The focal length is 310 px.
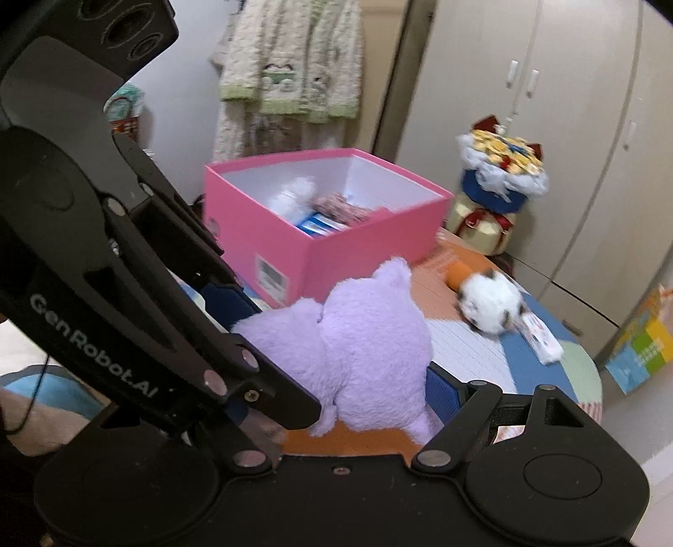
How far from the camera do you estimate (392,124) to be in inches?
46.66

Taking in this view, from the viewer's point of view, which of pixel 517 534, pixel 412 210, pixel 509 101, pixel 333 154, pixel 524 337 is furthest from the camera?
pixel 509 101

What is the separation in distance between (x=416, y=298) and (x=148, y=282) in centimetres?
36.2

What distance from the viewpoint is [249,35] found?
70.9 centimetres

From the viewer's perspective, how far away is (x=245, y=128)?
99.2 centimetres

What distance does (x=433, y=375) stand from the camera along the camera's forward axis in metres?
0.124

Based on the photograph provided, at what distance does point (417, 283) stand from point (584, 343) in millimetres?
959

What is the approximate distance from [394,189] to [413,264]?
131mm

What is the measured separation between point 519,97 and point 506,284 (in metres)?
0.803

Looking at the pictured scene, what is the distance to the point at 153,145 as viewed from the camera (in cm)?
121.6

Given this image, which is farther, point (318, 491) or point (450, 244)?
point (450, 244)

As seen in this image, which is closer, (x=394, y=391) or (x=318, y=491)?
(x=318, y=491)

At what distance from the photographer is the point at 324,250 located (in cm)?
26.6

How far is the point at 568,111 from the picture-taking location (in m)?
0.636

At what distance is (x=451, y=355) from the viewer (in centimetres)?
33.1

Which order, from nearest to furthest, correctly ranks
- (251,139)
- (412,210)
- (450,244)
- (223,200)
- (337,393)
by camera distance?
(337,393)
(223,200)
(412,210)
(450,244)
(251,139)

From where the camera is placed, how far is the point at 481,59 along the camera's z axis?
2.357 ft

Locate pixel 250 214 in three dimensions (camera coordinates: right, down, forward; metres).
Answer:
(-0.086, -0.080, 0.287)

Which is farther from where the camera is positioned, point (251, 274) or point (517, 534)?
point (251, 274)

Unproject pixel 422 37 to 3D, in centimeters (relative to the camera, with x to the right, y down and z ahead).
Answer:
(34.8, -110.3, 95.7)

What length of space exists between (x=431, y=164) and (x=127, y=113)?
128.2 cm

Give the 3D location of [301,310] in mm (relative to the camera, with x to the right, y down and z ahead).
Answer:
(-16, 6, 131)

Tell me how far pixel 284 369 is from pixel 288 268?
6.72 inches
